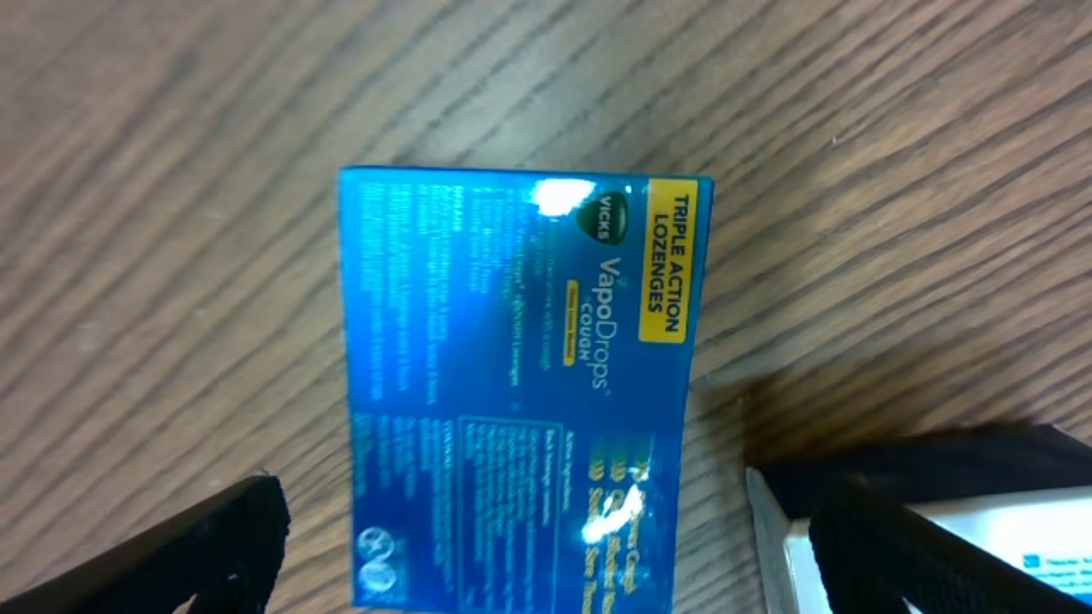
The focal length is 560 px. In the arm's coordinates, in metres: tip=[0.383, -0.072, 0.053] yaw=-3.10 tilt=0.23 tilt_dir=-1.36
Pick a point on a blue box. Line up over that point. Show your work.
Blue box: pixel (521, 273)
Where the gripper would land: (546, 429)
Error right in the picture ≈ -0.006 m
Error up in the picture ≈ 0.035 m
Picture right, in the arm's axes = (cos(yaw), sin(yaw)) = (cos(-3.10), sin(-3.10)) = (-0.999, -0.042)
Picture up, in the arm's axes = (-sin(yaw), cos(yaw)) = (0.042, -0.999)
Move = error right × picture right + error up × picture up = -0.006 × (-0.999, -0.042) + 0.035 × (0.042, -0.999) = (0.007, -0.035) m
Goal = tip + move = (0.383, -0.072) + (0.007, -0.035) = (0.390, -0.107) m
Length of the move = √(0.007² + (-0.035)²) = 0.036 m
Lined up to begin with (within 0.02 m)? 0.036 ≥ 0.02, so no
